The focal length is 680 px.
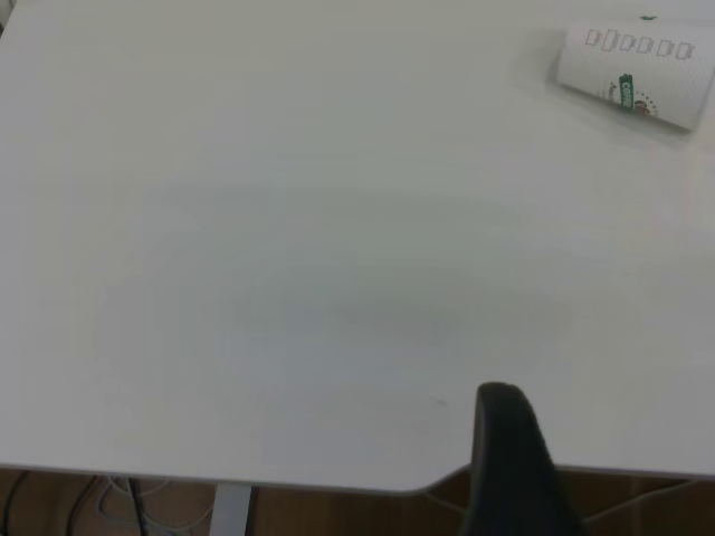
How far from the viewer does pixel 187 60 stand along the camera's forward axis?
2.065 feet

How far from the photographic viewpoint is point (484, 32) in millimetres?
635

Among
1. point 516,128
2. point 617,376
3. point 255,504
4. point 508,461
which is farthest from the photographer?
point 255,504

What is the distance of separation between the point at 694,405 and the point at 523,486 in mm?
443

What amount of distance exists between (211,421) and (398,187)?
236mm

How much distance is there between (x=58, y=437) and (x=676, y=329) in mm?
445

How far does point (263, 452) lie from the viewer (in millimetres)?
469

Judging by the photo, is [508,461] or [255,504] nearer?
[508,461]

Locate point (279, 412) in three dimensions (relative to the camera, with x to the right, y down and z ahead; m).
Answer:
(-0.060, 0.096, 0.481)

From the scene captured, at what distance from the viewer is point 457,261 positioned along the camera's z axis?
20.91 inches

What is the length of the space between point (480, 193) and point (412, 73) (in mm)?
139

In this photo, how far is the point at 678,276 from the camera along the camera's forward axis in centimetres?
52.1

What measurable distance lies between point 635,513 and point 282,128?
1025mm

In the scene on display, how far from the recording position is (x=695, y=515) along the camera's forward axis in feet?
4.070

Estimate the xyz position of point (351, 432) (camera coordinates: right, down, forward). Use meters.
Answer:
(-0.010, 0.109, 0.474)

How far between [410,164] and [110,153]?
0.255m

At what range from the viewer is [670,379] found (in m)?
0.486

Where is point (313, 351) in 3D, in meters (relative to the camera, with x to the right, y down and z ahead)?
(-0.038, 0.055, 0.501)

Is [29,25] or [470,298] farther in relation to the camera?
[29,25]

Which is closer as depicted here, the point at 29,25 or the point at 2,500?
the point at 29,25

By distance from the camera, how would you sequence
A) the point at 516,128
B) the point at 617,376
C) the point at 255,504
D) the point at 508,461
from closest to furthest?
the point at 508,461 < the point at 617,376 < the point at 516,128 < the point at 255,504

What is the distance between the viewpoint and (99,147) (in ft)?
1.927

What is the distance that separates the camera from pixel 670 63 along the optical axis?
51.7cm
